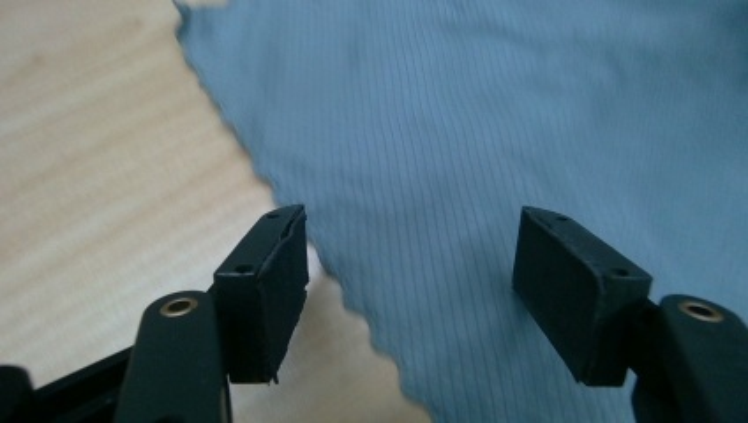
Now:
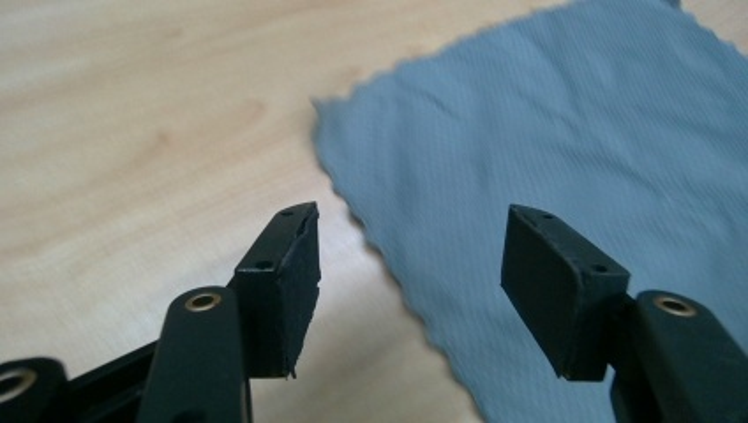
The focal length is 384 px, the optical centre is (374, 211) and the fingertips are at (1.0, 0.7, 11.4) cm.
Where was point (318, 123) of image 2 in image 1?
[181, 21]
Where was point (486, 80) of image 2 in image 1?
out of view
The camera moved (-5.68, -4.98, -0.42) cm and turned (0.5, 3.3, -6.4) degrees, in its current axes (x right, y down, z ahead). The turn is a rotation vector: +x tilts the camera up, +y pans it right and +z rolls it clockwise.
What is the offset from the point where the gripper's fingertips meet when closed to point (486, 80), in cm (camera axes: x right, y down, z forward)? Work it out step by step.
In image 1: out of view, so can't triangulate
Depth by eye ≈ 19.1 cm
Right of the camera = (x - centre x) × depth / focal length = (486 - 374) × 19.1 / 384 = 5.6 cm
Down from the camera = (y - centre y) × depth / focal length = (80 - 211) × 19.1 / 384 = -6.5 cm
Offset = (right, down, depth) - fingertips = (5.6, -6.5, 19.1) - (1.0, 0.7, 11.4) = (4.6, -7.2, 7.7) cm
Between the fingers? no
